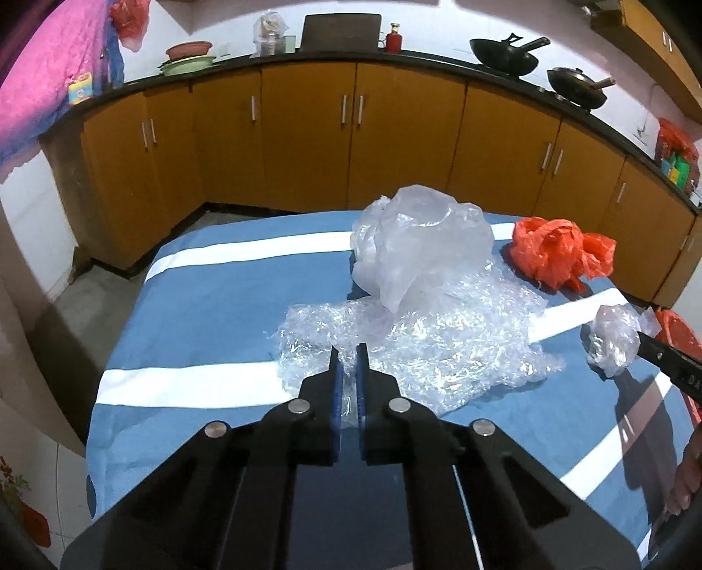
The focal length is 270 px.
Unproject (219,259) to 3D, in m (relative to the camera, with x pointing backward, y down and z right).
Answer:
(-0.227, -0.023, -0.120)

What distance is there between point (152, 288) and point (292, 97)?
0.942m

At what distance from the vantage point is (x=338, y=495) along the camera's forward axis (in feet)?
0.339

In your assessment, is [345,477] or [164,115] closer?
[345,477]

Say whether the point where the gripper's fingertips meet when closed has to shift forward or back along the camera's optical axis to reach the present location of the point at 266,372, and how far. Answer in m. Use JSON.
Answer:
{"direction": "forward", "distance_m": 0.022}

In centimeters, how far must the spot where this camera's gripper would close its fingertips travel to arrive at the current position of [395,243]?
7.1

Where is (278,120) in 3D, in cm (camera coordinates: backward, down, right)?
(-89.1, -64.3, -28.1)

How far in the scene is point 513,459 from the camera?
0.168 feet

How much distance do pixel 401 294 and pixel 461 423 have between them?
0.085m

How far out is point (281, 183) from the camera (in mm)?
1081

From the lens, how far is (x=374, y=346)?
141 millimetres

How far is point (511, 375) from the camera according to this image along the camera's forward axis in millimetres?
139

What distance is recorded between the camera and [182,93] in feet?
2.575

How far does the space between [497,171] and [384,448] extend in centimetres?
104.0

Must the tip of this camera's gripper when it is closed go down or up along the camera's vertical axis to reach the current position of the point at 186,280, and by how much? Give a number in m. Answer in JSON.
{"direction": "up", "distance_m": 0.039}

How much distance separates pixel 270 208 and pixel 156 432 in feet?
3.943

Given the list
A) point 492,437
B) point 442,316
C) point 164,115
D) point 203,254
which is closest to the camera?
point 492,437

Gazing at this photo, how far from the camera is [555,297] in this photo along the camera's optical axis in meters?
0.218

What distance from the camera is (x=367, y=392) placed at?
0.088 m

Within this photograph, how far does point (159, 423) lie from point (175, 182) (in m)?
1.218

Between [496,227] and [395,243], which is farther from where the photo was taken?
[496,227]

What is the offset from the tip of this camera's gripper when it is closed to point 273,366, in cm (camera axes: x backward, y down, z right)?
(-2.6, 1.5, -4.7)

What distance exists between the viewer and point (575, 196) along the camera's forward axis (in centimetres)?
76.6

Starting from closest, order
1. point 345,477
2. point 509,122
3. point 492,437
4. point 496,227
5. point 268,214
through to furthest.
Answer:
point 492,437 < point 345,477 < point 496,227 < point 509,122 < point 268,214

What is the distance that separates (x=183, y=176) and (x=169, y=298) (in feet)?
3.769

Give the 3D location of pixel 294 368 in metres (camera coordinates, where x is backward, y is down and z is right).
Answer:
(-0.142, 0.045, -0.031)

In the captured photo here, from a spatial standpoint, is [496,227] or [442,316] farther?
[496,227]
